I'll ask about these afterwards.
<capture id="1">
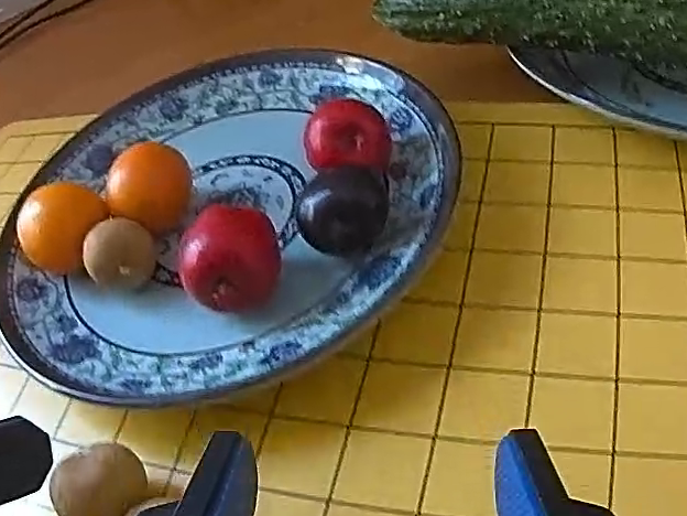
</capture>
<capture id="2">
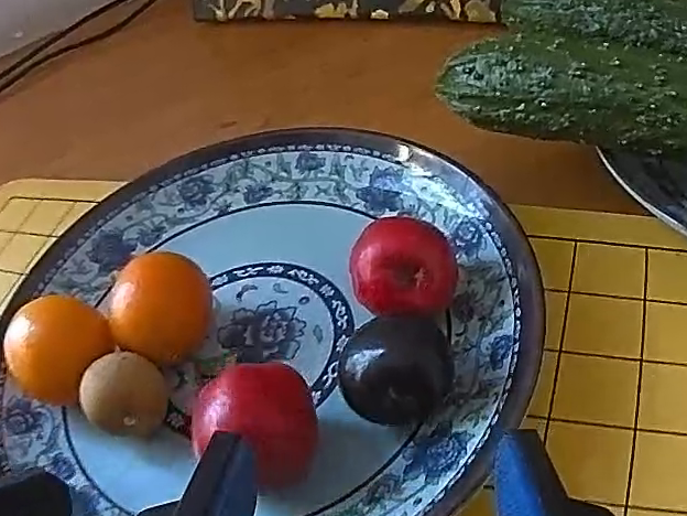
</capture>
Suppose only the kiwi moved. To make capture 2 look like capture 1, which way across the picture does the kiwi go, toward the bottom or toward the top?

Toward the top

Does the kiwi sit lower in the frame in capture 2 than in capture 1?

Yes

